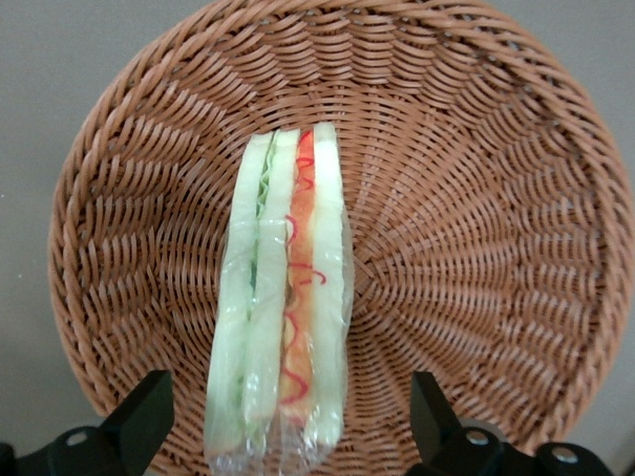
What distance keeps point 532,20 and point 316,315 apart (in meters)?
0.209

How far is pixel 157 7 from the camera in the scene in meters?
0.228

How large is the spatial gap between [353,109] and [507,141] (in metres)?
0.085

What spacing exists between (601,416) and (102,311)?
0.334 meters

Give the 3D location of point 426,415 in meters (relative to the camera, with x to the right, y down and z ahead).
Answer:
(0.033, 0.054, 0.122)

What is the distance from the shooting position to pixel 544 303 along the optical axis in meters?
0.230

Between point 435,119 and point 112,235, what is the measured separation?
0.614ft

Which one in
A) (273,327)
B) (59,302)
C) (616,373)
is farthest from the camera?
(616,373)

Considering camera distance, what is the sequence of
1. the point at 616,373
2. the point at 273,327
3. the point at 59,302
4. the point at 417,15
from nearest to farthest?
the point at 273,327
the point at 417,15
the point at 59,302
the point at 616,373

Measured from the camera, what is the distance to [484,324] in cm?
24.8

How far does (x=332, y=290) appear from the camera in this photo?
159mm

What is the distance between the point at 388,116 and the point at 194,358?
18.9cm

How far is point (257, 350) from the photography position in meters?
0.146

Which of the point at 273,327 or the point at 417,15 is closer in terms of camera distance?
the point at 273,327

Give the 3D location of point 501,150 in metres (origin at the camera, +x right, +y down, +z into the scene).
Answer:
(0.102, -0.049, 0.225)

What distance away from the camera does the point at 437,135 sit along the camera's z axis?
0.231m

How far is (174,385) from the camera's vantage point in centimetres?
24.7

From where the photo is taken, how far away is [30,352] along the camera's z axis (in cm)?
26.9

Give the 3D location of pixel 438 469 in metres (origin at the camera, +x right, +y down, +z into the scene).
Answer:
(0.026, 0.050, 0.086)

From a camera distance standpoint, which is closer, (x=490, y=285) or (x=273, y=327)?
(x=273, y=327)

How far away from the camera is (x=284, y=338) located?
149 mm

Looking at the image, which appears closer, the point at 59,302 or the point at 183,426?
the point at 59,302

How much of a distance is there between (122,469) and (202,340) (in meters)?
0.169
